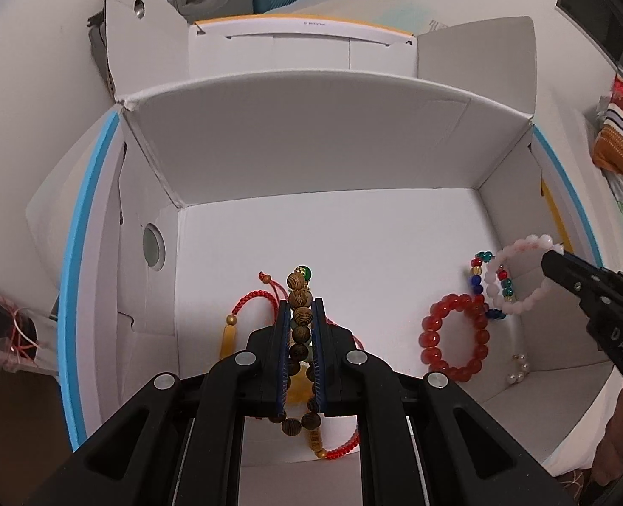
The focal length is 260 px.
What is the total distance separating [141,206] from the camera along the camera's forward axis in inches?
5.61

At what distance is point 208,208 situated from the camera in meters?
0.217

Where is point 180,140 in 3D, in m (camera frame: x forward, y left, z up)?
(0.146, 0.086, 0.075)

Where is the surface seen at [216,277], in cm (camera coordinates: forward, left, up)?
(19.5, 7.4, -2.0)

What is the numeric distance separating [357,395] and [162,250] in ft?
0.562

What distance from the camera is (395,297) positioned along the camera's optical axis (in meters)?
0.203

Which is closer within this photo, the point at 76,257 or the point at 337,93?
the point at 76,257

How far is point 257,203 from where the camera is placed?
0.224m

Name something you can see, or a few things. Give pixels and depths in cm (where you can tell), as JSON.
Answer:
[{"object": "wooden bracelet", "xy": [300, 308]}, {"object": "white box", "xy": [301, 147], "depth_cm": 17.8}, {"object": "red glassy bead bracelet", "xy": [454, 338]}]

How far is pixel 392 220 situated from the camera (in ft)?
0.759

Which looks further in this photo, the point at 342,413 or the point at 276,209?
the point at 276,209

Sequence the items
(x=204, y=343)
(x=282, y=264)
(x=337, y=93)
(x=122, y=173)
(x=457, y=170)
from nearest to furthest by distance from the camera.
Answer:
1. (x=122, y=173)
2. (x=337, y=93)
3. (x=204, y=343)
4. (x=282, y=264)
5. (x=457, y=170)

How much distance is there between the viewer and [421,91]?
0.139m

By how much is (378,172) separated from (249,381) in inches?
7.88

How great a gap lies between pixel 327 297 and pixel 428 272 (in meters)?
0.094

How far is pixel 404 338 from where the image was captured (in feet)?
0.625

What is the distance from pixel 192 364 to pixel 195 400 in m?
0.127

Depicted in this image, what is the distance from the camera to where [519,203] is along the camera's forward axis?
7.92 inches
